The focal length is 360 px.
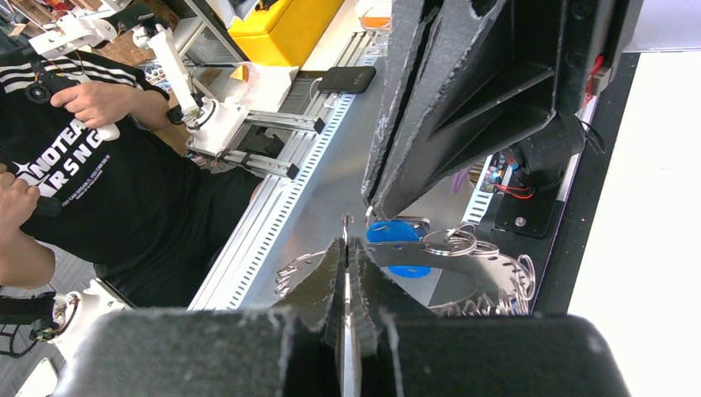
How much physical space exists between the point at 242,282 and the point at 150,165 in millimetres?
426

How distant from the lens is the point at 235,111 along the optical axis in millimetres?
942

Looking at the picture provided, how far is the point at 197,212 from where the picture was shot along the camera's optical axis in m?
0.98

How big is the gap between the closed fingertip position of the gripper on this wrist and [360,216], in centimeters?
50.8

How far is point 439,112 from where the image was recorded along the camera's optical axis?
12.2cm

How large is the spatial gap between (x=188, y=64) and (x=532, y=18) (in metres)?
3.37

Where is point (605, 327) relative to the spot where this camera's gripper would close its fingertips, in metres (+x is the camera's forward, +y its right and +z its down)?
(0.269, 0.303, 0.132)

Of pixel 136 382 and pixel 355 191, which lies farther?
pixel 355 191

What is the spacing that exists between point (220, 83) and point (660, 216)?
9.677ft

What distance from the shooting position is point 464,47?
10.5 cm

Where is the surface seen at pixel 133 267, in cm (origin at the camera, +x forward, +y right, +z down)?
(93.0, -57.2, 17.4)

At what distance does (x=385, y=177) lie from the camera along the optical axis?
0.437ft

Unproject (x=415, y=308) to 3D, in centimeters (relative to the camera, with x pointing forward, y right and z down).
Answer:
(7.6, 1.4, 2.3)

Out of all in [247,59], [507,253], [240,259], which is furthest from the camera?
[247,59]

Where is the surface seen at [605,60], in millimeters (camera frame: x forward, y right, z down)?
(126, 91, -50)

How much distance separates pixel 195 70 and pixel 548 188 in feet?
10.29

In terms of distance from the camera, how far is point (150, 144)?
920 millimetres

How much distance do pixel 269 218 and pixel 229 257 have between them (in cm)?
11.8

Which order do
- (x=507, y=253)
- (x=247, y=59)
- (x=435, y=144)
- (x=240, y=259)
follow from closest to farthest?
1. (x=435, y=144)
2. (x=507, y=253)
3. (x=240, y=259)
4. (x=247, y=59)

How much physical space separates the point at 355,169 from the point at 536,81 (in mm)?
590

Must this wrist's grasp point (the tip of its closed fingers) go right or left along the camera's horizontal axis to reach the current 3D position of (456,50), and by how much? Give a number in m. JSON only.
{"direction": "right", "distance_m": 0.033}

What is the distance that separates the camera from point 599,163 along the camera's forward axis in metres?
0.51

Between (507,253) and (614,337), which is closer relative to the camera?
(614,337)

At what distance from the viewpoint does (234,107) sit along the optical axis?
3.123 ft

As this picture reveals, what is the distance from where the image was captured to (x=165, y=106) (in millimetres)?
940

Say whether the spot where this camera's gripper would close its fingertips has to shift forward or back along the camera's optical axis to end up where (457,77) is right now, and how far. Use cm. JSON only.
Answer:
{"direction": "back", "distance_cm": 3.7}
